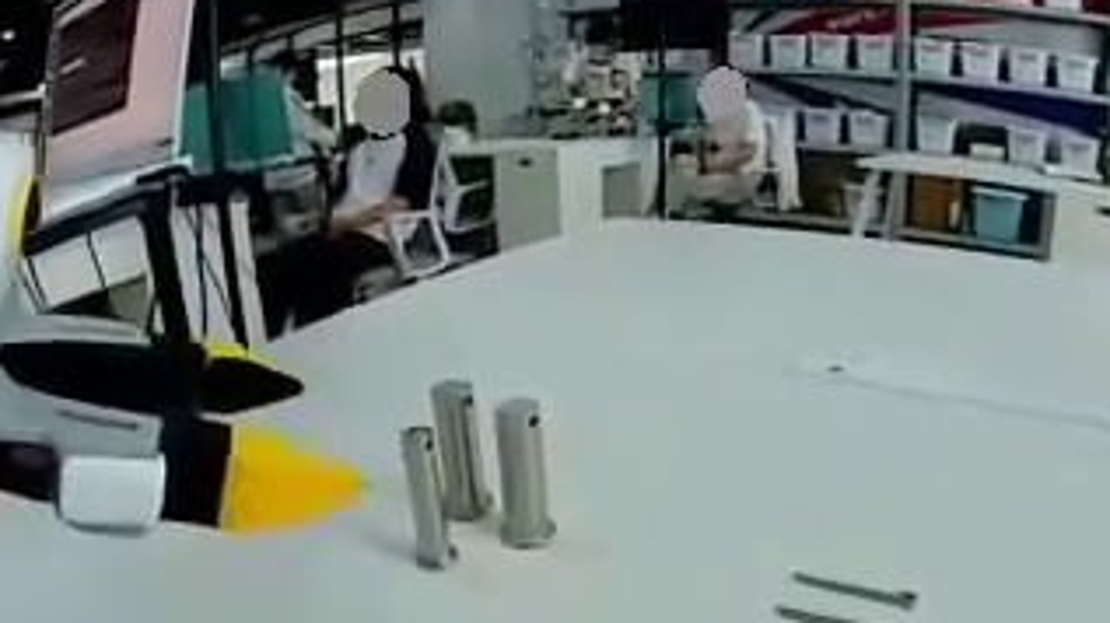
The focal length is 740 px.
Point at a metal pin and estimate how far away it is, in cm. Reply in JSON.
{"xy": [467, 502], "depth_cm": 34.8}
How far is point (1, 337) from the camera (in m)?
0.180
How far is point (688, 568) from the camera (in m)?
0.308
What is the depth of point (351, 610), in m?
0.282
